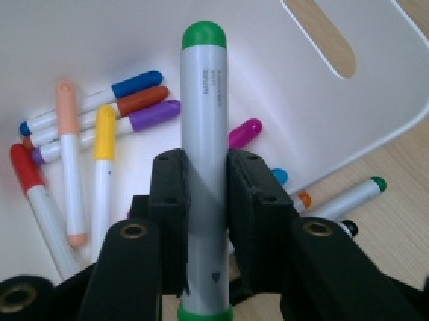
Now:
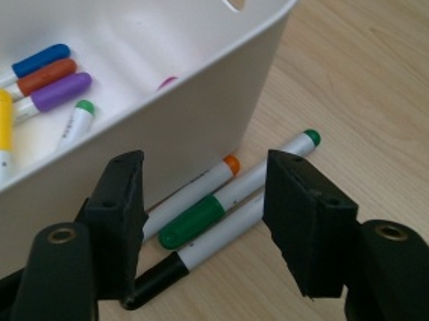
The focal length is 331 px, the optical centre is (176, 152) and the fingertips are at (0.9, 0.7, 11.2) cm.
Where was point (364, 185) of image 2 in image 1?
[421, 232]
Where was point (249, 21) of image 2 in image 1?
[353, 90]
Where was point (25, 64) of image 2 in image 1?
[122, 86]
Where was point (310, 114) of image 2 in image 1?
[376, 161]
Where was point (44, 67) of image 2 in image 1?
[141, 91]
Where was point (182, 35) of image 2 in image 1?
[273, 81]
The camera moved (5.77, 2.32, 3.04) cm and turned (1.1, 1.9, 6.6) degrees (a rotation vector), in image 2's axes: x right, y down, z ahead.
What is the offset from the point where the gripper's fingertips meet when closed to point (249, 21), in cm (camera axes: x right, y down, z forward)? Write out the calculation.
Match in image 1: (353, 90)
Lens distortion: small
Without the rotation = (353, 90) rotated by (-1.1, -1.9, -6.6) degrees = (331, 79)
Shift in x = 331 - 249 = 82 px
Pixels from centre = 331 - 176 = 155 px
Depth = (focal length · move right - pixels from centre · move ahead) / shift = (331 · 5.77 - 155 · 3.04) / 82 = (1909.87 - 471.2) / 82 = 1438.67 / 82 = 17.5 cm
Right of the camera = (x - centre x) · depth / focal length = (249 - 176) · 17.5 / 331 = 3.9 cm
Down from the camera = (y - centre y) · depth / focal length = (21 - 152) · 17.5 / 331 = -6.9 cm
From the fingertips = (right, down, depth) - fingertips = (3.9, -6.9, 17.5) - (0.9, 0.7, 11.2) = (3.0, -7.6, 6.3) cm
Would the fingertips close on that exact spot? no
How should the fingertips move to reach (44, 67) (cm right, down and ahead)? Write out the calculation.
Match in image 1: (141, 91)
Lens distortion: small
Without the rotation = (141, 91) rotated by (-1.1, -1.9, -6.6) degrees = (124, 102)
Shift in x = 124 - 44 = 80 px
Pixels from centre = 124 - 176 = -52 px
Depth = (focal length · move right - pixels from centre · move ahead) / shift = (331 · 5.77 - (-52) · 3.04) / 80 = (1909.87 - (-158.08)) / 80 = 2067.95 / 80 = 25.8 cm
Right of the camera ≈ -10.4 cm
Down from the camera ≈ -6.8 cm
From the fingertips = (right, down, depth) - fingertips = (-10.4, -6.8, 25.8) - (0.9, 0.7, 11.2) = (-11.3, -7.5, 14.6) cm
Would the fingertips close on that exact spot? no
